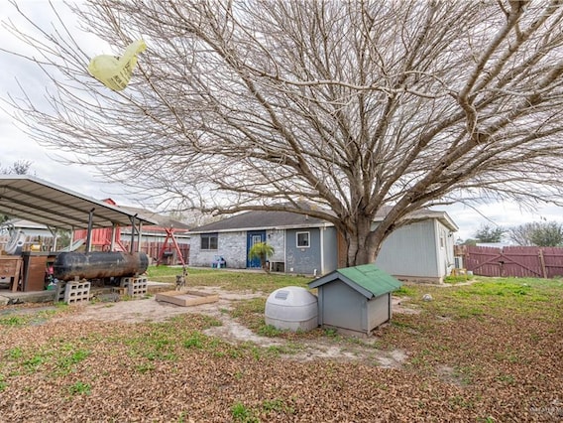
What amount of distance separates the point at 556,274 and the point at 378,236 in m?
14.5

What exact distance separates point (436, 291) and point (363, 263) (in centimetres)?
482

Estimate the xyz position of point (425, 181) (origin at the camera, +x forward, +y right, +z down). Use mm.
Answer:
(5089, 2558, -539)

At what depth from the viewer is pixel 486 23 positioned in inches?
147

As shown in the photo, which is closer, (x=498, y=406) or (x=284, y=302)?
(x=498, y=406)

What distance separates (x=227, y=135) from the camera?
4814 millimetres

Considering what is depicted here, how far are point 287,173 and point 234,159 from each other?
54.3 inches

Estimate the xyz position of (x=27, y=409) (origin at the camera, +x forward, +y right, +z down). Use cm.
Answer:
(237, -225, 175)

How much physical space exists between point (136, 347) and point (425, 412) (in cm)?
360

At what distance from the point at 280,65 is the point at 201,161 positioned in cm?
213

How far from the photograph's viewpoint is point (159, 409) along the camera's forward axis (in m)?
2.43

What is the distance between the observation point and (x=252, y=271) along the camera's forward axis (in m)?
15.4

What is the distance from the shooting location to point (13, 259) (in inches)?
264

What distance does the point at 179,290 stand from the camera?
8168mm

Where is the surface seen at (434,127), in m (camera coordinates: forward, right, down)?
(4.78, 2.55, -1.40)

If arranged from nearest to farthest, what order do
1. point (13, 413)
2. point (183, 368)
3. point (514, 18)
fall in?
1. point (514, 18)
2. point (13, 413)
3. point (183, 368)

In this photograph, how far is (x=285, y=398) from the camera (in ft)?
8.74

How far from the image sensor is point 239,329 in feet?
16.2

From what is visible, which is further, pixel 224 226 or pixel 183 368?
pixel 224 226

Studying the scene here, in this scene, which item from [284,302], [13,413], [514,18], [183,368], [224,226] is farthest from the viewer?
[224,226]

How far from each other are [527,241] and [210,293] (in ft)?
116

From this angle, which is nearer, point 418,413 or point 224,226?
point 418,413

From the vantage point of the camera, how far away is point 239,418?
234 centimetres
